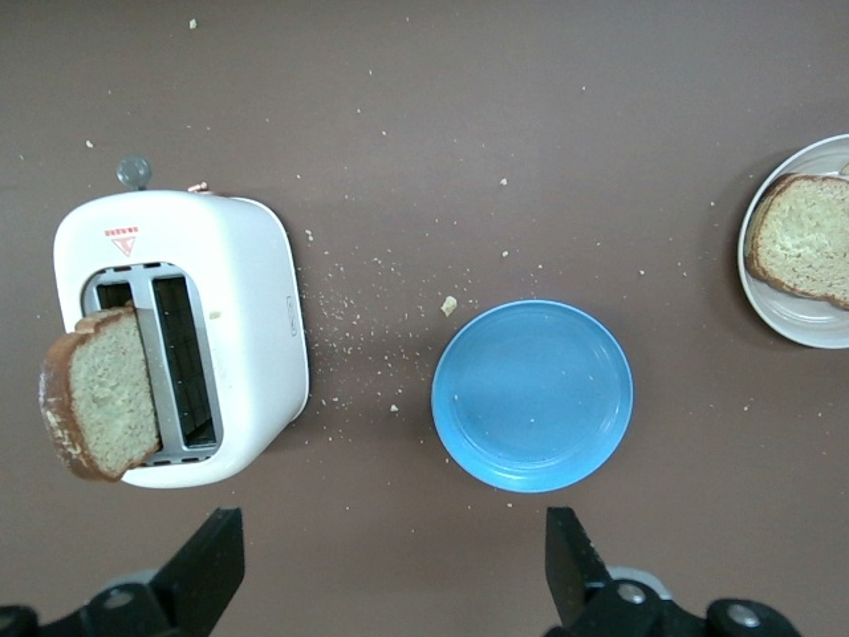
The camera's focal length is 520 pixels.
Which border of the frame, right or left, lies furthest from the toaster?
right
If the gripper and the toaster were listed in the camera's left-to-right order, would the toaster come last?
no
